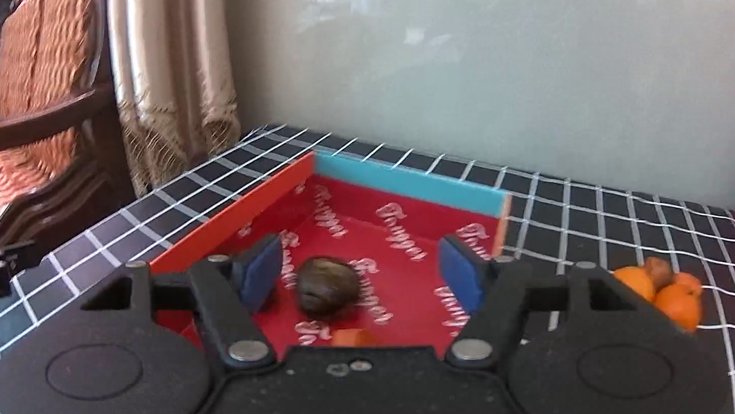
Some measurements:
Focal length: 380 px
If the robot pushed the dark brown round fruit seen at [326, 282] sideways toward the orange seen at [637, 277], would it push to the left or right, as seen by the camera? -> right
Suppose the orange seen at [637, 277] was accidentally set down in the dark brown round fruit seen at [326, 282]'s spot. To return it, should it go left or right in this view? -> right
